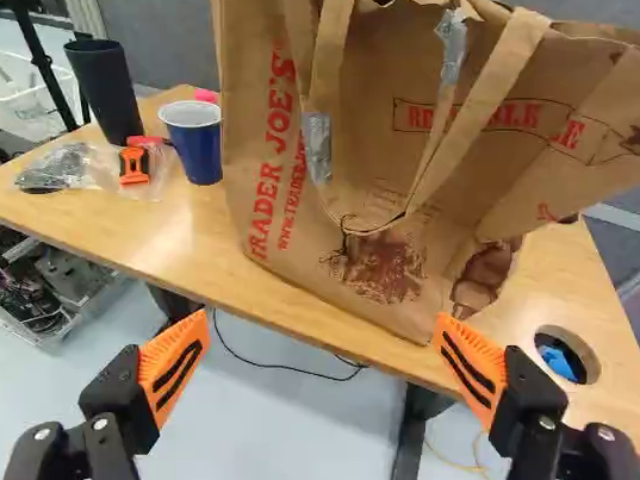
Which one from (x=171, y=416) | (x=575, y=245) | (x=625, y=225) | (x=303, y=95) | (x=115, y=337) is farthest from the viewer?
(x=115, y=337)

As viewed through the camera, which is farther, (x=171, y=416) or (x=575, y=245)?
(x=171, y=416)

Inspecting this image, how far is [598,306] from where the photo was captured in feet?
1.289

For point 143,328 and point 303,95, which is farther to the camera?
point 143,328

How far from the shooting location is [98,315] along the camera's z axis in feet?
3.383

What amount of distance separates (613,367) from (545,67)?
375mm

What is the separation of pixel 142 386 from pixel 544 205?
0.917 ft

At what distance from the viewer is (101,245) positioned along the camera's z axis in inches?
15.36

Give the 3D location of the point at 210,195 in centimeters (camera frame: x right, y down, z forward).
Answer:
(-18.7, -7.4, 49.4)

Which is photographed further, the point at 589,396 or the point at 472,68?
the point at 589,396

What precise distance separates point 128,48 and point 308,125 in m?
1.030

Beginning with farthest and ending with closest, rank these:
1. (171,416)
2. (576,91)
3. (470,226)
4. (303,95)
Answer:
(171,416)
(470,226)
(303,95)
(576,91)

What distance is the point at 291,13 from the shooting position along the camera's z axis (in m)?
0.210

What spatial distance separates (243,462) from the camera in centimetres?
75.1

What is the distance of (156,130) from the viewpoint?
2.085ft

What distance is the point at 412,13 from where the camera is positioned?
0.191 metres

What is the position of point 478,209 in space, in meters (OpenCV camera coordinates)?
(0.150, -0.029, 0.271)

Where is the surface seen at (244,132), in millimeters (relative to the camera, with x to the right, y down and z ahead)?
(-81, -115, 317)

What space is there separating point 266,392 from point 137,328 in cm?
53.4

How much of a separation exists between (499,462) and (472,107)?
109.4cm

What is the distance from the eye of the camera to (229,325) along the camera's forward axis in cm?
105.8

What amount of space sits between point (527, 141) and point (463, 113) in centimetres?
6.4

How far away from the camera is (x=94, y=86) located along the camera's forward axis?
487 millimetres
